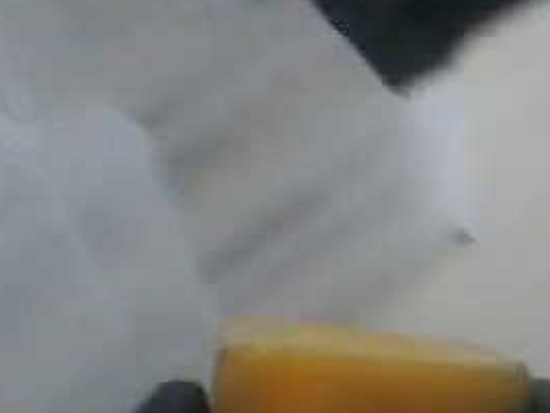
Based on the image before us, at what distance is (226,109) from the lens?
37.0 cm

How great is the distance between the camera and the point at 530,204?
488 millimetres

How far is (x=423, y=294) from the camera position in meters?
0.47

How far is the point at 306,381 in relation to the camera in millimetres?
107

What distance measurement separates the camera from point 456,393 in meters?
0.11

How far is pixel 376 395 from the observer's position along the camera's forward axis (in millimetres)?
106

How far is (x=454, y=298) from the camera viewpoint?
46.1 centimetres

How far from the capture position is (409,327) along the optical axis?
456 mm

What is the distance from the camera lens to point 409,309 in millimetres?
462

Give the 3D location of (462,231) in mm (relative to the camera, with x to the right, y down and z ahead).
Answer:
(92, 12, 487)
